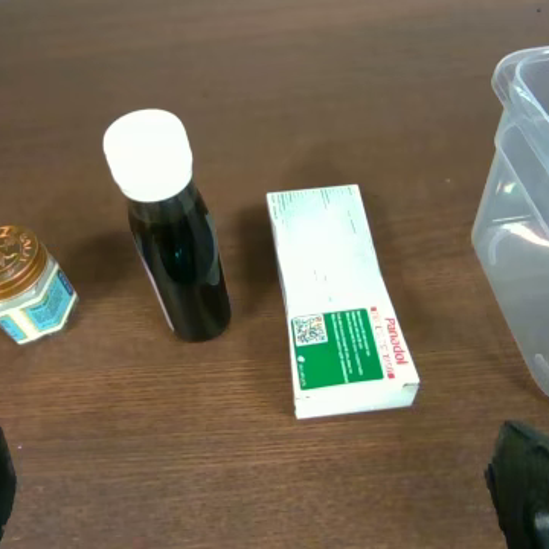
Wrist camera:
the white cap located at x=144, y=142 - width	0.028 meters
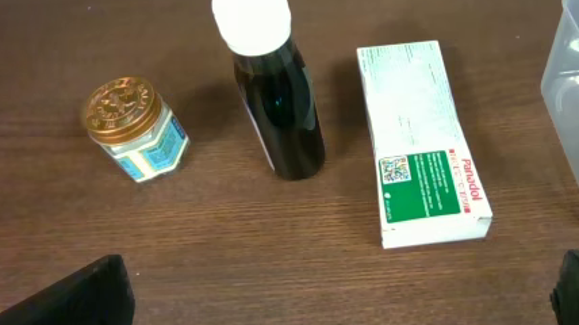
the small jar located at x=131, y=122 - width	0.038 meters
